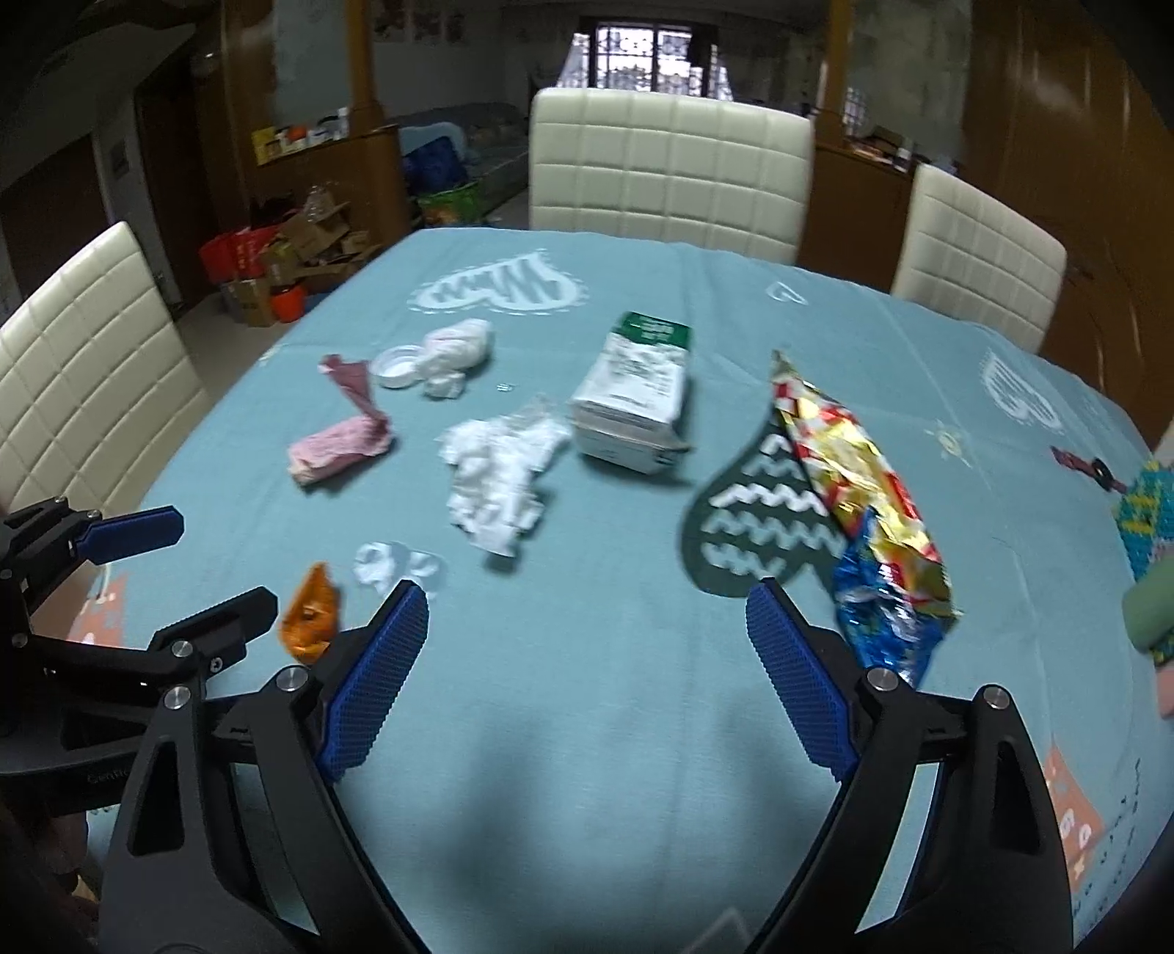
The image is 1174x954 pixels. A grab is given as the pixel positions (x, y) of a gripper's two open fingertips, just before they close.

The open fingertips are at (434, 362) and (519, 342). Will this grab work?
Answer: No

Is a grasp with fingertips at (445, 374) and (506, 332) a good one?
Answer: No

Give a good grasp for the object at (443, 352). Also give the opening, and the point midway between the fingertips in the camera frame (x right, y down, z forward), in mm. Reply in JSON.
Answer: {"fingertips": [[414, 349], [509, 368]], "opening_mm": 84, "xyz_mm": [-92, -82, 310]}

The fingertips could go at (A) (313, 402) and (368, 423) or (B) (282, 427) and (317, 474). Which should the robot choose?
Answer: A

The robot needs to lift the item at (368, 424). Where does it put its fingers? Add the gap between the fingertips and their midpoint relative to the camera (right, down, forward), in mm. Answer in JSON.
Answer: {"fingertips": [[314, 419], [398, 373]], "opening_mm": 58, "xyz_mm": [-135, -45, 240]}

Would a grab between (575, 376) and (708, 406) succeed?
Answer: Yes

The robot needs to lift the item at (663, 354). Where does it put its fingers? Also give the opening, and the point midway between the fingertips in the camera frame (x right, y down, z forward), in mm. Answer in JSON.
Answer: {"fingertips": [[572, 387], [707, 416]], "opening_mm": 85, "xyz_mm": [32, -43, 273]}

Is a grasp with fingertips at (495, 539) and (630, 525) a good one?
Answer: No

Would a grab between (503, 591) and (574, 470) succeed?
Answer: No

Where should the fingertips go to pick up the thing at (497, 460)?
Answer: [[433, 505], [560, 492]]

